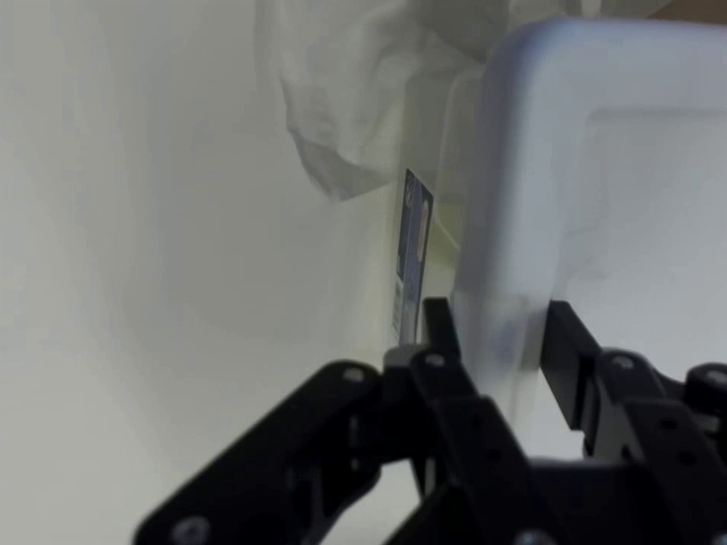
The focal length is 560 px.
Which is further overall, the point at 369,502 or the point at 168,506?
the point at 369,502

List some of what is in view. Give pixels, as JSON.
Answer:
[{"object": "crumpled clear bag", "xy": [351, 98]}]

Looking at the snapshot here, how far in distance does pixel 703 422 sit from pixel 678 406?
19 mm

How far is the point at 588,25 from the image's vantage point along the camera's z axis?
0.14m

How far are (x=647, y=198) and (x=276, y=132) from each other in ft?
0.50

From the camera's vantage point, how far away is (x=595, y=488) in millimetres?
89

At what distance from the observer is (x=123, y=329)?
254 mm

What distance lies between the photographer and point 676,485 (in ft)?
0.26

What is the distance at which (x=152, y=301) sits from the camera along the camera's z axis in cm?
25.3

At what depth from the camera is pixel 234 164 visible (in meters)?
0.24

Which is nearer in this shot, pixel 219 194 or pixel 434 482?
pixel 434 482

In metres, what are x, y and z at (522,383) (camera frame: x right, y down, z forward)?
(0.047, 0.033, 0.162)

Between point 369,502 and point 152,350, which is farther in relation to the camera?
point 369,502

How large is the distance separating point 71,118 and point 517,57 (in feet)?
0.55

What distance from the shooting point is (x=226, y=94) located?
23.0 cm

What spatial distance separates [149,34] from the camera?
0.21 m

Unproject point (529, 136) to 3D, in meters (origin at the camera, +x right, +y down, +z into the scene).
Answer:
(0.043, -0.035, 0.142)
